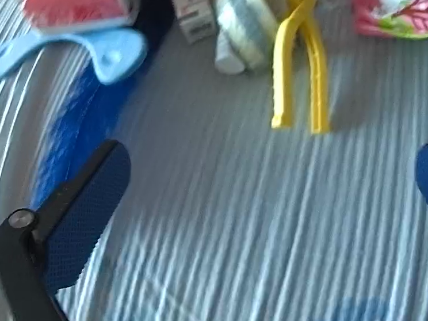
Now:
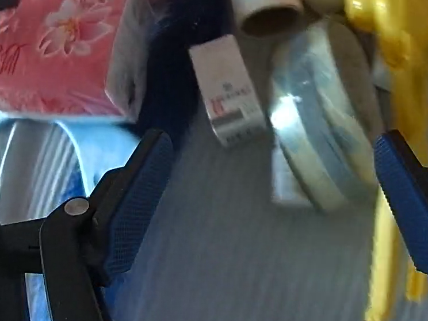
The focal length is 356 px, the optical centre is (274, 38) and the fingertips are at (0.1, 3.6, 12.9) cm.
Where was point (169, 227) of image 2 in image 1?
[150, 96]
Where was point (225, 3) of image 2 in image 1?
out of view
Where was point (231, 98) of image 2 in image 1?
[193, 5]
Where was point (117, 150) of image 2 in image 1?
[118, 43]
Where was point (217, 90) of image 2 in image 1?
[184, 2]
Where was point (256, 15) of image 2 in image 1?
out of view
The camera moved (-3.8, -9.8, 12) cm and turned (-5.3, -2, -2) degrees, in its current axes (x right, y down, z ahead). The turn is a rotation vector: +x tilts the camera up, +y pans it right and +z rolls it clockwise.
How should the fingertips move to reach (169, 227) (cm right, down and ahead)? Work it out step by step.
Same point in image 1: (150, 96)
Lens distortion: too large to triangulate
Depth by eye ≈ 19.3 cm
Right of the camera ≈ -6.6 cm
Down from the camera ≈ 11.8 cm
From the fingertips = (right, down, depth) - fingertips = (-6.6, 11.8, 19.3) - (0.1, 3.6, 12.9) = (-6.7, 8.2, 6.4) cm
Is that point where the fingertips would close? no
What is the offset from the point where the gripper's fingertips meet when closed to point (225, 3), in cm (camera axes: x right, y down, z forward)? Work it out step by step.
Same point in image 1: out of view, so can't triangulate
Depth by eye ≈ 26.5 cm
Right of the camera = (x - centre x) * depth / focal length = (225 - 274) * 26.5 / 356 = -3.6 cm
Down from the camera = (y - centre y) * depth / focal length = (3 - 38) * 26.5 / 356 = -2.6 cm
From the fingertips = (right, down, depth) - fingertips = (-3.6, -2.6, 26.5) - (0.1, 3.6, 12.9) = (-3.7, -6.2, 13.6) cm
Is that point where the fingertips would close? no
